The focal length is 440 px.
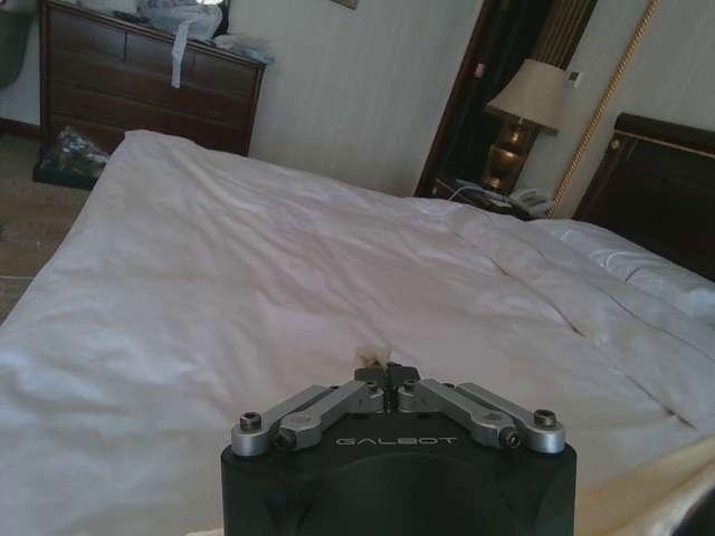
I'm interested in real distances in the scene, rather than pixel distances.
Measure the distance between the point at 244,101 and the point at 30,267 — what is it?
1.639 meters

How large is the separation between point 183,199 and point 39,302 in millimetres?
491

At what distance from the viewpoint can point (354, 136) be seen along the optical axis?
143.10 inches

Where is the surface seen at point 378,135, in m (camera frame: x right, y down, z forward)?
(0.156, -1.160, 3.690)

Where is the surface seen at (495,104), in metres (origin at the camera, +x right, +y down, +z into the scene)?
(0.776, -0.969, 2.504)

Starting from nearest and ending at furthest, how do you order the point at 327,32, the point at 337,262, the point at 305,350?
1. the point at 305,350
2. the point at 337,262
3. the point at 327,32

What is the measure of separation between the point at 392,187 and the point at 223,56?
5.939 ft

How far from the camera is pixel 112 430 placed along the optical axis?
1.392 feet

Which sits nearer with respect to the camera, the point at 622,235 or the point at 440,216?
the point at 440,216

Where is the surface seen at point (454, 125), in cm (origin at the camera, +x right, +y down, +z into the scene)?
(80.2, -125.9, 372.7)

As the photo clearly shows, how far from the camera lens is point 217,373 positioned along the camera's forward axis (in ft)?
1.768

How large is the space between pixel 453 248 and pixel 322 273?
1.893 feet

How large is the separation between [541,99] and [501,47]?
1.454 m

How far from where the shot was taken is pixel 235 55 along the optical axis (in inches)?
104.20

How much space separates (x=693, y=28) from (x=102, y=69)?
2986 millimetres

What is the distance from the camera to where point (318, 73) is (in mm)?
3315

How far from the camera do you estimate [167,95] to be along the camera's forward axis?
2.629 m

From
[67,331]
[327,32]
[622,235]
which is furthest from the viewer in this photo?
[327,32]

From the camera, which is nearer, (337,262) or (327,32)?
(337,262)

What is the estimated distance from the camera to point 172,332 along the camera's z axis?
22.54 inches

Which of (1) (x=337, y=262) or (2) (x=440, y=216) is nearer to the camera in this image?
(1) (x=337, y=262)

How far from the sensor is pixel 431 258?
1207mm

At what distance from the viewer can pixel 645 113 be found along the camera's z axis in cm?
210.6
